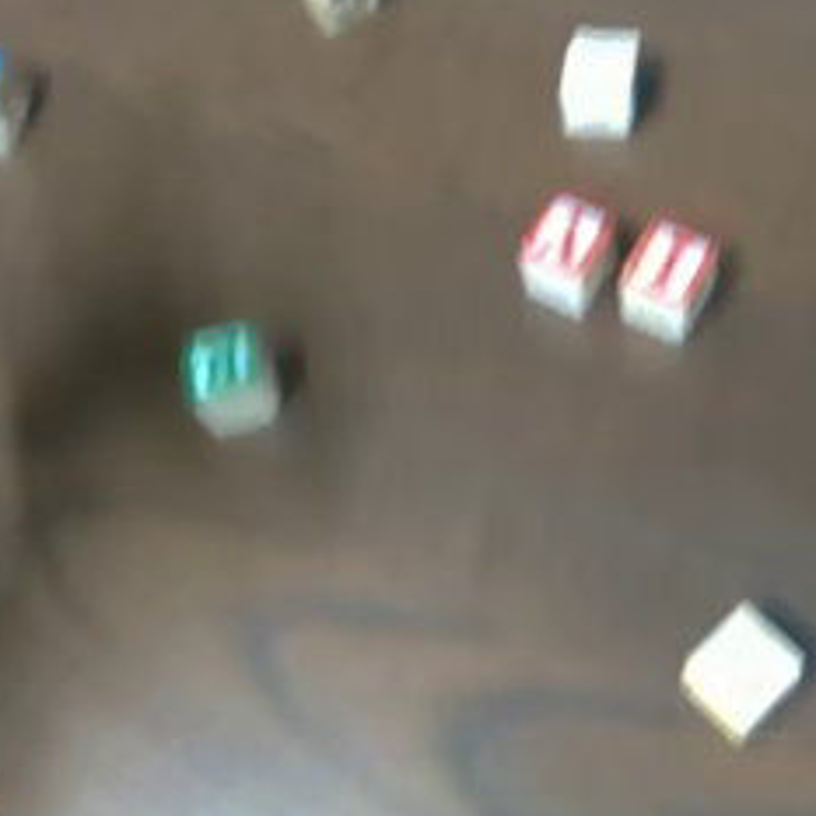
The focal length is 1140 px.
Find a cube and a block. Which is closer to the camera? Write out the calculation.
Cube: pixel (572, 236), depth ≈ 47.6 cm
Block: pixel (740, 670), depth ≈ 39.7 cm
Depths: 39.7 < 47.6
Closer: block
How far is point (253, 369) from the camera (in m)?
0.47
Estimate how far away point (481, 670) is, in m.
0.44
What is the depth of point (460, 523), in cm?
46.4
